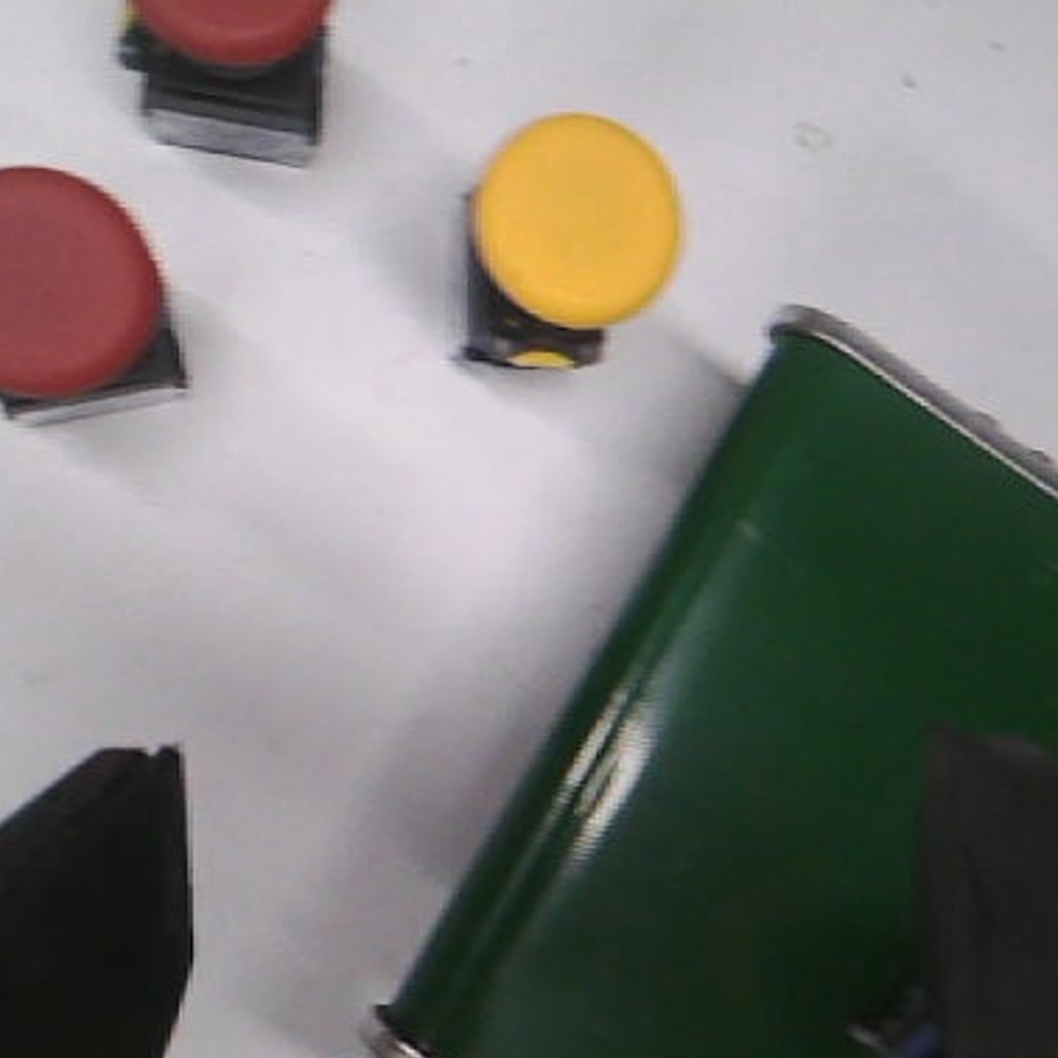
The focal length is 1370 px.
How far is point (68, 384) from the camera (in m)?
0.230
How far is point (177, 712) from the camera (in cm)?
30.1
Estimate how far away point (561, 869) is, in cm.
24.7
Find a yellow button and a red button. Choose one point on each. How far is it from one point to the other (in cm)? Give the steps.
Yellow button: pixel (580, 211), depth ≈ 24.8 cm
Red button: pixel (37, 281), depth ≈ 22.8 cm
Difference in the image plane ≈ 9.2 cm
Depth difference = 24.8 - 22.8 = 2.0 cm
Straight-line distance = √(difference in the image plane² + depth difference²) = √(9.2² + 2.0²) = 9.4 cm
